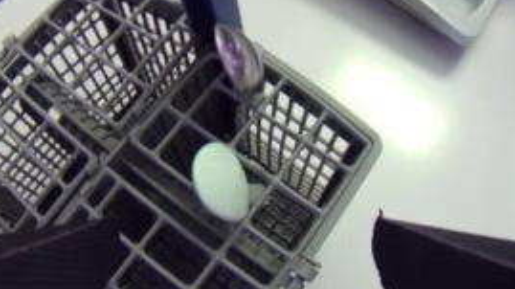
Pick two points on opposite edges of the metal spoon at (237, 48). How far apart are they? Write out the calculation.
True span ≈ 2.2 cm
Edges: (230, 25), (252, 92)
Span in pixels = √((252 − 230)² + (92 − 25)²) = 71 px
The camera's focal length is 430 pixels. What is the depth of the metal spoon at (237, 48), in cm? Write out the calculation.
Distance = focal length × true span ÷ span in pixels = 430 × 2.2 ÷ 71 = 13.3 cm
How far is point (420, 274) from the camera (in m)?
0.082
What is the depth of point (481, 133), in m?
0.271
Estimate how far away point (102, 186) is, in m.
0.140
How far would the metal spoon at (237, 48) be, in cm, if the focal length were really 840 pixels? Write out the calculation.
Distance = focal length × true span ÷ span in pixels = 840 × 2.2 ÷ 71 = 26.0 cm
